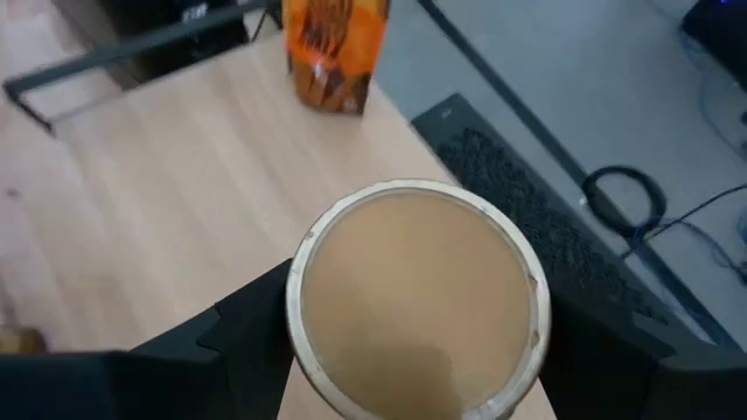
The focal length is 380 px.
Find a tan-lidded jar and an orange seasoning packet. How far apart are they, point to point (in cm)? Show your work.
Tan-lidded jar: at (418, 295), depth ≈ 8.6 cm
Orange seasoning packet: at (335, 28), depth ≈ 21.3 cm
Difference in the image plane ≈ 12.7 cm
Depth difference = 21.3 - 8.6 = 12.7 cm
Distance = sqrt(difference in the image plane^2 + depth difference^2) = sqrt(12.7^2 + 12.7^2) = 18.0 cm
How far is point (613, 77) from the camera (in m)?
1.583
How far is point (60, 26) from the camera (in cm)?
43.3
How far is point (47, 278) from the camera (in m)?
0.332
